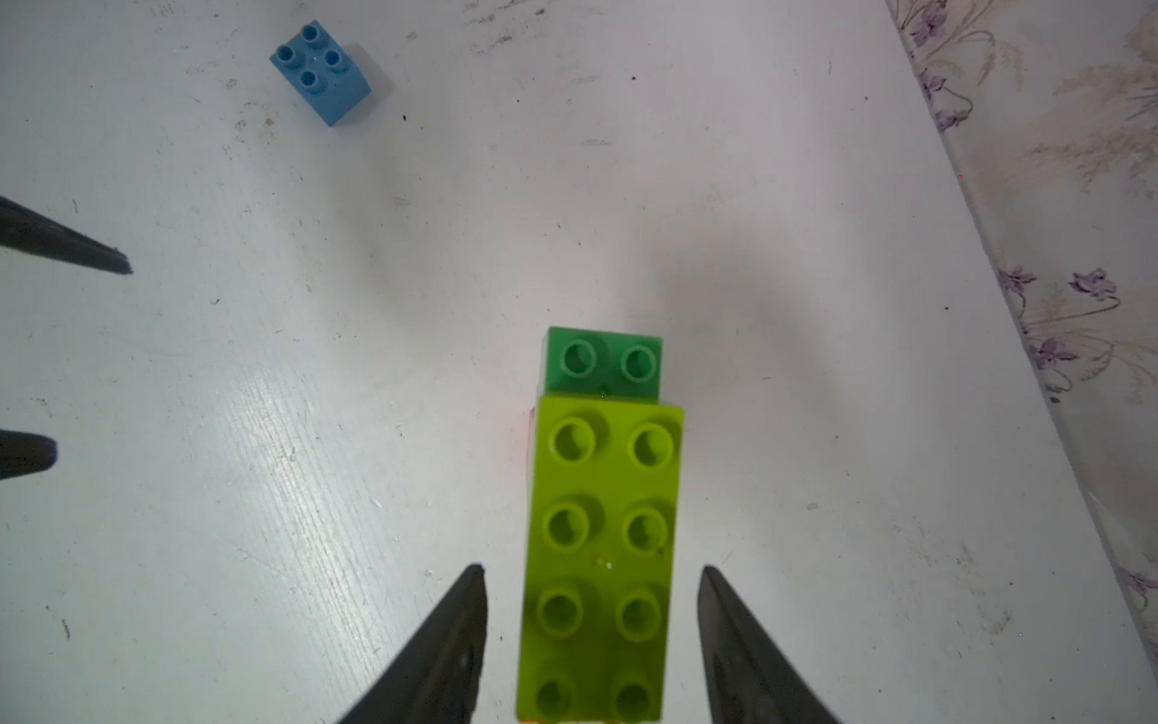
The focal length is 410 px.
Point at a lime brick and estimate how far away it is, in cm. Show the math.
Pixel: (602, 539)
Endpoints: (527, 556), (671, 566)
Size in pixels = sqrt((671 - 527)^2 + (566 - 556)^2) = 144 px
Actual size: about 3.1 cm
Depth = focal length * actual size / size in pixels = 410 * 3.1 / 144 = 8.8 cm
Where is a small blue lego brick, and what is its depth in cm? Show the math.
Pixel: (320, 73)
Endpoints: (298, 93), (345, 51)
Size in pixels = sqrt((345 - 298)^2 + (93 - 51)^2) = 63 px
Actual size: about 3.2 cm
Depth = focal length * actual size / size in pixels = 410 * 3.2 / 63 = 20.8 cm
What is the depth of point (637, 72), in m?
0.257
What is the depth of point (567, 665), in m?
0.085
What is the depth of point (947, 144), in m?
0.289
